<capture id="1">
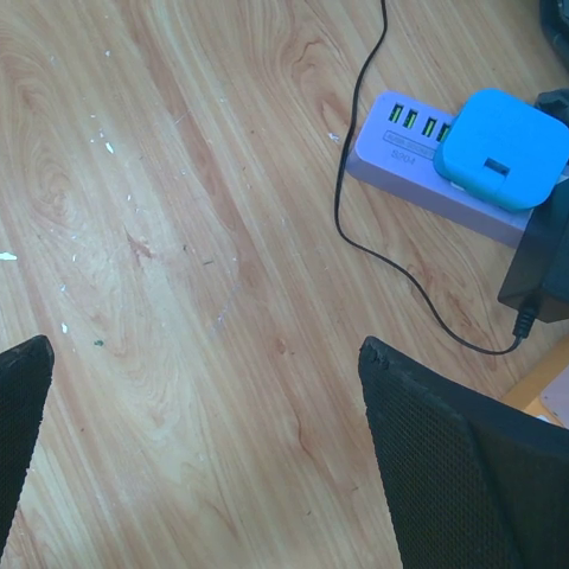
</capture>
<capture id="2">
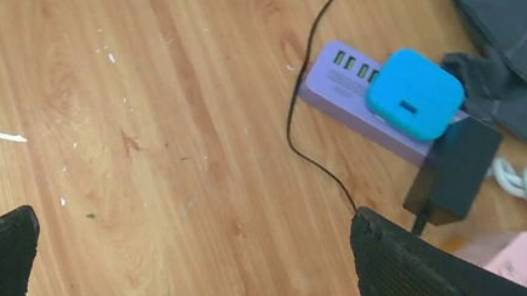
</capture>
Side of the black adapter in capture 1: right.
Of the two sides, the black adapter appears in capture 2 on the right.
